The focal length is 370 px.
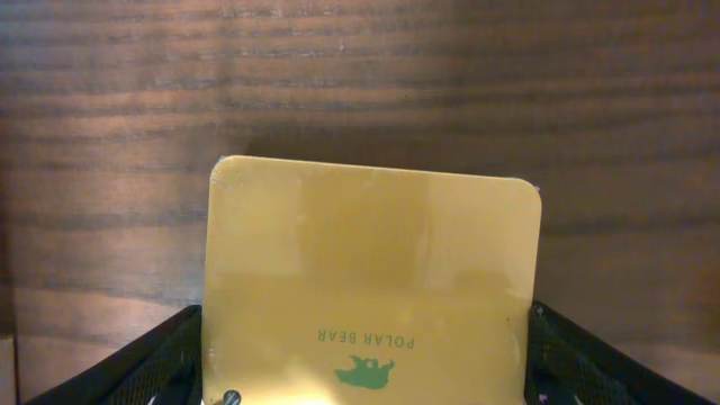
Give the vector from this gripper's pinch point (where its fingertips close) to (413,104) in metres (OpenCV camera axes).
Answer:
(0.015, -0.061, 0.004)

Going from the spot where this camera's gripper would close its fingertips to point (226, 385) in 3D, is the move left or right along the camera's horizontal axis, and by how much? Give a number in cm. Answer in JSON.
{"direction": "left", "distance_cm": 3.1}

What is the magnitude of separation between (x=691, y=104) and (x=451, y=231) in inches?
2.89

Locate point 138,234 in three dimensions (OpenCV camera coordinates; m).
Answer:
(-0.062, 0.010, 0.104)

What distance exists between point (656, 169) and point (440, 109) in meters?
0.059

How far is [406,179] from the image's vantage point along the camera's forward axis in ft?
0.282

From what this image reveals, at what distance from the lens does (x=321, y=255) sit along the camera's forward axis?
86 mm

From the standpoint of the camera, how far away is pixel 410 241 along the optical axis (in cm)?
8.6

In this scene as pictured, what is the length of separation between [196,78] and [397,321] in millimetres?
84

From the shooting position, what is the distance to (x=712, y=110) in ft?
0.309

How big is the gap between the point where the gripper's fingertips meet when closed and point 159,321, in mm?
57

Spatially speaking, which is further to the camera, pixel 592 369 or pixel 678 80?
pixel 678 80

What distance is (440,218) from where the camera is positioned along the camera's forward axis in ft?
0.281

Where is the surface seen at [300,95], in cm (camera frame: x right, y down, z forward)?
(-1.5, -2.9, 10.0)

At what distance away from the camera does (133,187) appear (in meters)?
0.103

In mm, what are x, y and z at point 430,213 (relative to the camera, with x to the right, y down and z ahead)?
(17, 3, 86)

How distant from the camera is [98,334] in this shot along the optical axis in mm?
105

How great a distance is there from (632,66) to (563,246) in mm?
51

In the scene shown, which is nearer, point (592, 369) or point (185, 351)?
point (592, 369)

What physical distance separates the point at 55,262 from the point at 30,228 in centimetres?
1.2

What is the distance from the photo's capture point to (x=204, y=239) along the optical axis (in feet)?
0.337

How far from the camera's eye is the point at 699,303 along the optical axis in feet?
0.315

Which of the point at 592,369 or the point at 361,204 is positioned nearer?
the point at 592,369

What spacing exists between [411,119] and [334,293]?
0.049 meters
